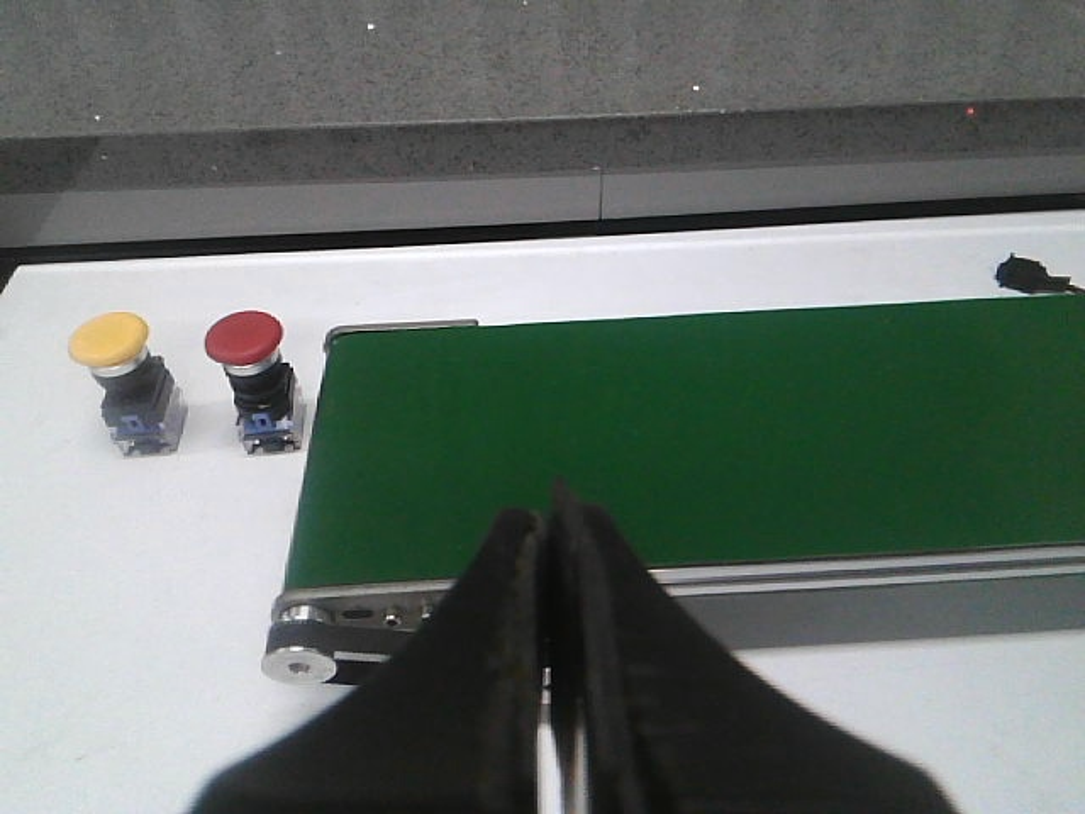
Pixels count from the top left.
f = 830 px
| the red button at column 243, row 338_width | 0.04 meters |
| range to the yellow button at column 111, row 340 | 0.42 meters |
| closer to viewer the red button at column 243, row 338 vs the small black connector | The red button |
